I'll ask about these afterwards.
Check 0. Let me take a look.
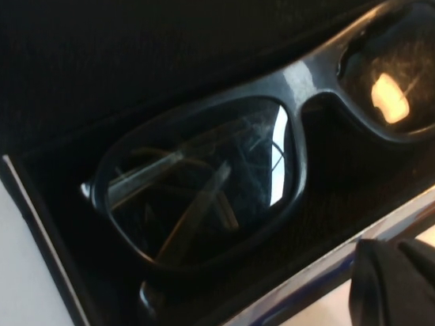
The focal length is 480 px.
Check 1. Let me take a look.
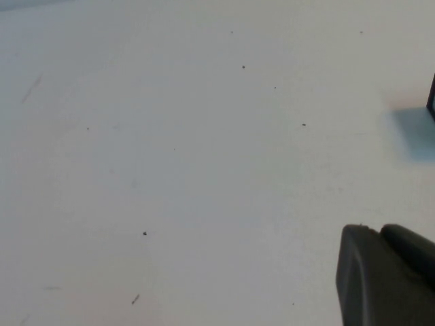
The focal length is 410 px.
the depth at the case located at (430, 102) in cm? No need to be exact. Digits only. 35
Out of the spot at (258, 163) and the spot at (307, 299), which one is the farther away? spot at (258, 163)
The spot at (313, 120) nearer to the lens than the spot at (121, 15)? Yes.
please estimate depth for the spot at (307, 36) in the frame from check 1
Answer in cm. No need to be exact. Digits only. 46
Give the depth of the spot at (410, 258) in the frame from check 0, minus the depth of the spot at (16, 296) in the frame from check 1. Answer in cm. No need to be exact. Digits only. -15
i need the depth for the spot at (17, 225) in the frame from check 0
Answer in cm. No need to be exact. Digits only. 13
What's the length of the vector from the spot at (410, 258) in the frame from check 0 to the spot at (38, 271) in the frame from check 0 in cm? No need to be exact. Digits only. 9
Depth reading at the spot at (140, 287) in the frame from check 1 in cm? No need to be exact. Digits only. 25
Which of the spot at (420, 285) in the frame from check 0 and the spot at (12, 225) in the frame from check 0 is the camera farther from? spot at (12, 225) in the frame from check 0
